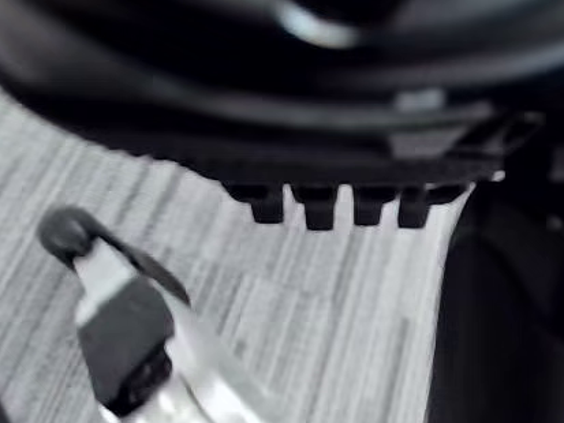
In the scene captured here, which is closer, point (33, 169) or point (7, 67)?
point (7, 67)

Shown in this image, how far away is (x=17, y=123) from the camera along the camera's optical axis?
1.816 feet

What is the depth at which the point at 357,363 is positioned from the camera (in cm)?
56.5

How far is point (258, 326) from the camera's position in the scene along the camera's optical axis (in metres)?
0.550

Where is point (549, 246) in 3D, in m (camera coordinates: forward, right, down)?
(0.043, 0.031, 0.004)

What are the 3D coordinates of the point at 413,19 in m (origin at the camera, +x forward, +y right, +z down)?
(0.041, 0.013, -0.019)

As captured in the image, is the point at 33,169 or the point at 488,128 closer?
the point at 488,128

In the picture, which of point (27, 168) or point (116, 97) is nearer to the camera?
point (116, 97)

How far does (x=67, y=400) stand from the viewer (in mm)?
500

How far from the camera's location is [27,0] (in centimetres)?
5.5

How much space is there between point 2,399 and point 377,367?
1.483ft

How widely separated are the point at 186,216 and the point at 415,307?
0.361 metres

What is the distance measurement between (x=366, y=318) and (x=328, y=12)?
580mm

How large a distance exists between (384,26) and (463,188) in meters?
0.039

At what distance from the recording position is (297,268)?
57.7 cm

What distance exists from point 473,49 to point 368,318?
1.898 feet

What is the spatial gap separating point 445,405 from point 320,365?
21.04 inches

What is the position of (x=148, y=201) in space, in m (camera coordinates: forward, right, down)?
(0.558, -0.168, -0.010)

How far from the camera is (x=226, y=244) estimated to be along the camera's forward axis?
0.565m

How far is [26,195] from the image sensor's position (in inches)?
21.19

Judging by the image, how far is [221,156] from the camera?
5.7 centimetres
